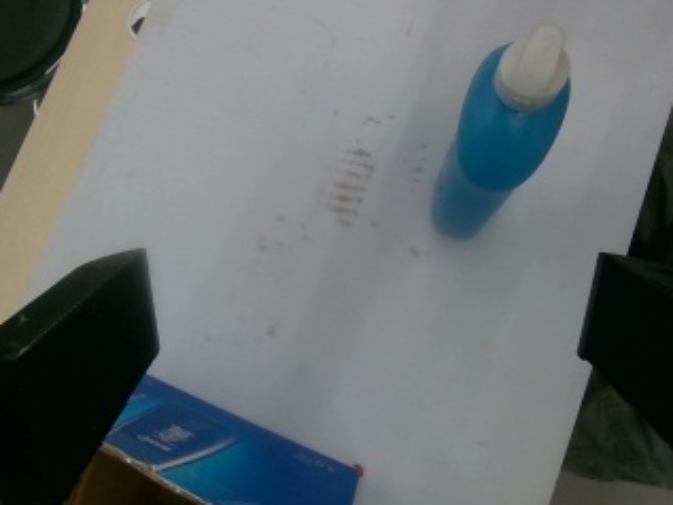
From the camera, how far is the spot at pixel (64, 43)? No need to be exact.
Approximately 82 centimetres.
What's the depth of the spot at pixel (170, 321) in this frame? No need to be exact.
It's roughly 42 centimetres from the lens.
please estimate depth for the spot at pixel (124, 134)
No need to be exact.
Close to 46 centimetres.
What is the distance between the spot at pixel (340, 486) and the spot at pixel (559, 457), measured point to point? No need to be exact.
18 centimetres
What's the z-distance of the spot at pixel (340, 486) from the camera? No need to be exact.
Roughly 33 centimetres.
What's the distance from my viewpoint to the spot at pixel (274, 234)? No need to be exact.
About 42 centimetres.
